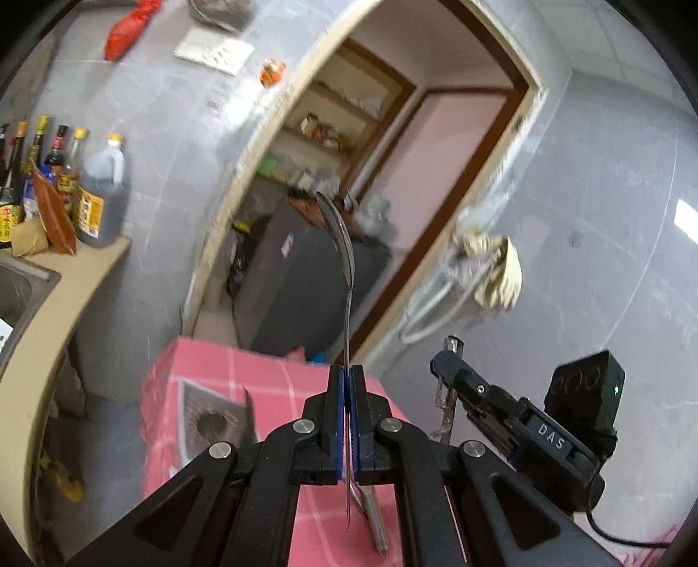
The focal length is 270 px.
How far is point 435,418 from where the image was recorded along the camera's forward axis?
911 mm

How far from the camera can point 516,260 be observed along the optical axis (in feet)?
2.499

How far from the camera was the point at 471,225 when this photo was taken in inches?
33.62

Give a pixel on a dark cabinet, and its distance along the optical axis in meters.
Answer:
(301, 279), 1.218 meters

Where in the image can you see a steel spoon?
[348, 262]

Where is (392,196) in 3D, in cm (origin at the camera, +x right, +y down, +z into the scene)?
(29.7, -66.5, 156.2)

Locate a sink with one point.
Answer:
(22,288)

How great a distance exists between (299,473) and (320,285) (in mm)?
1231

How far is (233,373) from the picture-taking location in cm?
41.0

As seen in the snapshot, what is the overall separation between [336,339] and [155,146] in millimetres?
1337

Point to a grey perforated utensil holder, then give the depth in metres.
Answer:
(214, 419), 0.219 metres

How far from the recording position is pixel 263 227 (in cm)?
159.0

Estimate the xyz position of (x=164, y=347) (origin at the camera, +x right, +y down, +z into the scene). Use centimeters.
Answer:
(-59.6, 14.4, 74.0)

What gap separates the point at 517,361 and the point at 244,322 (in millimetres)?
1356

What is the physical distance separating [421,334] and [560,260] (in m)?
0.598

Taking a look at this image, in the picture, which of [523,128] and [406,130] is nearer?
[523,128]

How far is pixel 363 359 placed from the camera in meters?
1.151

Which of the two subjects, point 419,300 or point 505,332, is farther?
point 419,300

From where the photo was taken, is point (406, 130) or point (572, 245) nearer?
point (572, 245)

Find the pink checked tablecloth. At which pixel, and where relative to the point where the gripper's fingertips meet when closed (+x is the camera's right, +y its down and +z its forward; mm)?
[262,375], offset (-142, 90, 311)

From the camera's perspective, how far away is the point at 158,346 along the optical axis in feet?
2.385

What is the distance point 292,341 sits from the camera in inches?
56.20
